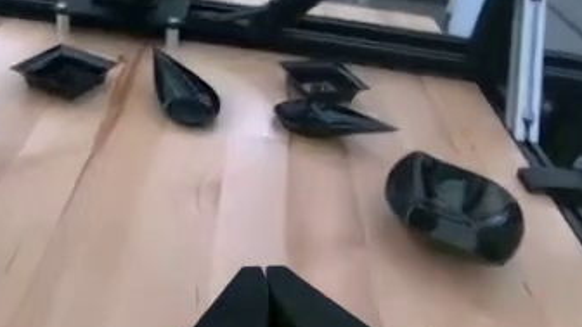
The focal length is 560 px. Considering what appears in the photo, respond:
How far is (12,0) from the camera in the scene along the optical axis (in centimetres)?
54.3

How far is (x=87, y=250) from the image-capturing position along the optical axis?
0.982ft

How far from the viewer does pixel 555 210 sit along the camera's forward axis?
0.430 m

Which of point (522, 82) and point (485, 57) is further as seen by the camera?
point (485, 57)

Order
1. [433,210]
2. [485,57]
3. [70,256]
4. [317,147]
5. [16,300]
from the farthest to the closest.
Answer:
1. [485,57]
2. [317,147]
3. [433,210]
4. [70,256]
5. [16,300]

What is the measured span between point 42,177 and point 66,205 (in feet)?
0.106

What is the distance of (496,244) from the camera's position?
344mm

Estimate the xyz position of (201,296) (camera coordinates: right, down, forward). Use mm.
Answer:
(-48, 70, 289)

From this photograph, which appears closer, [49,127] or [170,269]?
[170,269]

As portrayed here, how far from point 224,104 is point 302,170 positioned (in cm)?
10.4

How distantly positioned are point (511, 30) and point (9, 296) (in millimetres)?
497

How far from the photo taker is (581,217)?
42.9cm

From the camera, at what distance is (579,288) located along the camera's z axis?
360mm

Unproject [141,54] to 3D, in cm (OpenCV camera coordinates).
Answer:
(-14.3, -10.3, 52.3)

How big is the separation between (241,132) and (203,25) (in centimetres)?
17.5

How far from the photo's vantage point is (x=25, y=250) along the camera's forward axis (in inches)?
11.40

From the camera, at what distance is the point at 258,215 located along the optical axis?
357mm

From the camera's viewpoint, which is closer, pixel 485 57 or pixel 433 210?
pixel 433 210

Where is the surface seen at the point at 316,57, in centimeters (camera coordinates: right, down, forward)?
(2.3, -10.6, 58.1)

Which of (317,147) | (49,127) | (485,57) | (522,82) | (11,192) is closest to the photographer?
(11,192)

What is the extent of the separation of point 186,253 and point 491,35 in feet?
1.329

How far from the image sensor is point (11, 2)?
1.781 feet

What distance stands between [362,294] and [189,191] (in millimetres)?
129
